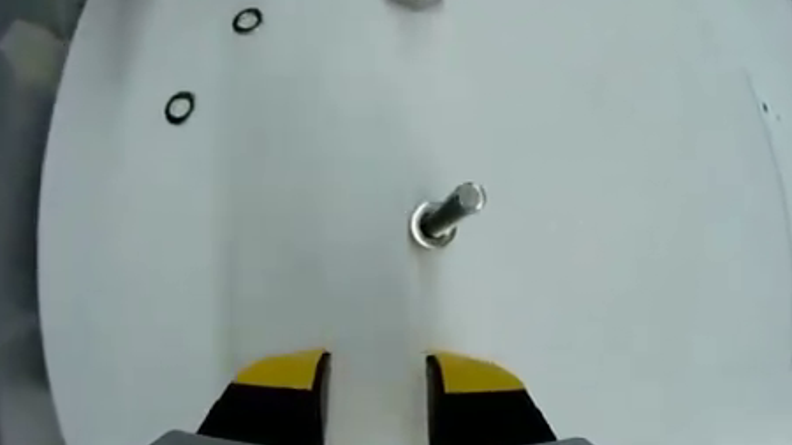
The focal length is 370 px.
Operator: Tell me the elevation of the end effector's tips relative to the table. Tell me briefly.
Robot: The tips are 2.3 centimetres up.
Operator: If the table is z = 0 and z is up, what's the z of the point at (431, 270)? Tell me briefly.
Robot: It's 0.0 centimetres up.
